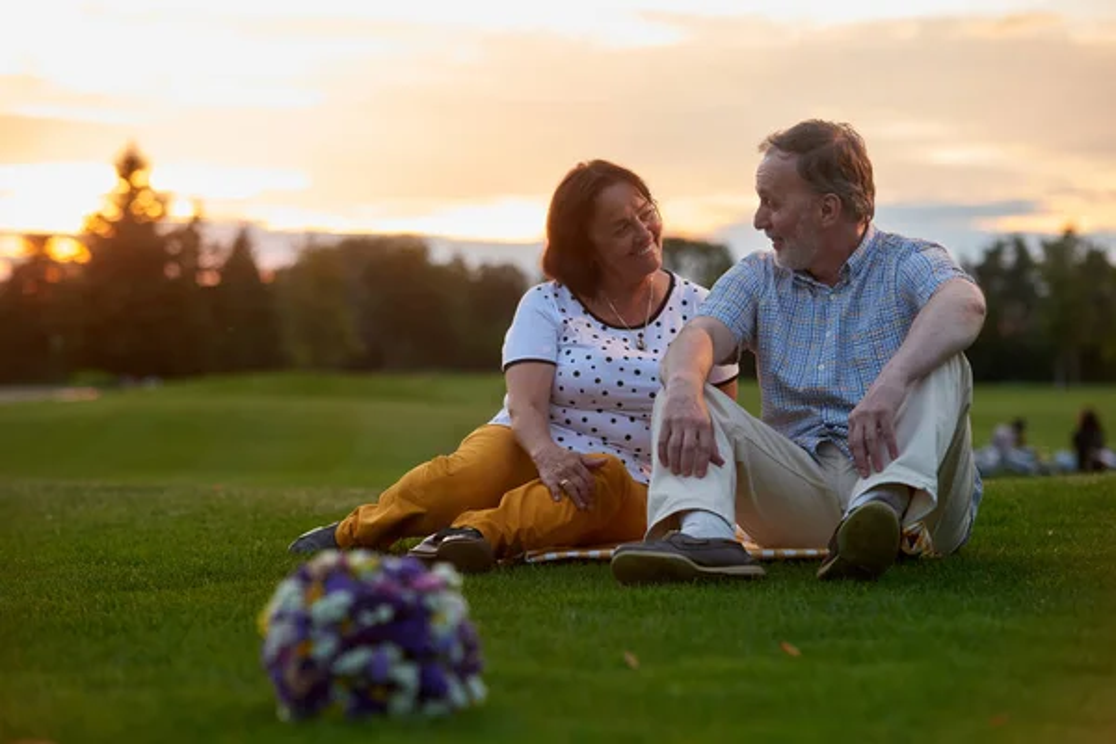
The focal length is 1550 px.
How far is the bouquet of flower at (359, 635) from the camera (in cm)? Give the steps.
Endpoints: (261, 643), (480, 645)
True span: about 35.8 cm
Span in the image = sqrt((480 - 261)^2 + (645 - 643)^2) = 219 px
Distance = focal length * true span / span in the image = 1550 * 35.8 / 219 = 253.4 cm
